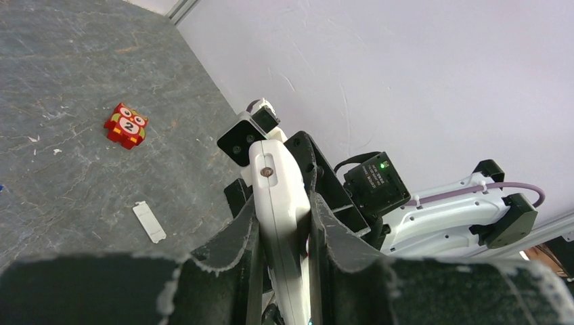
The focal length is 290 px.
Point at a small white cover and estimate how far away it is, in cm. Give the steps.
Pixel: (148, 221)
Opposite edges: (137, 202), (160, 240)
Span in pixels = √((160 − 137)² + (240 − 202)²) = 44 px
Physical span ≈ 6.0 cm
Depth = focal length × physical span / span in pixels = 290 × 6.0 / 44 = 39.5 cm
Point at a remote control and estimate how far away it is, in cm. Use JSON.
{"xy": [274, 170], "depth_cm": 11.5}
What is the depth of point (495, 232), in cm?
42.4
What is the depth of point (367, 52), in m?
0.73
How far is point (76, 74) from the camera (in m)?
0.44
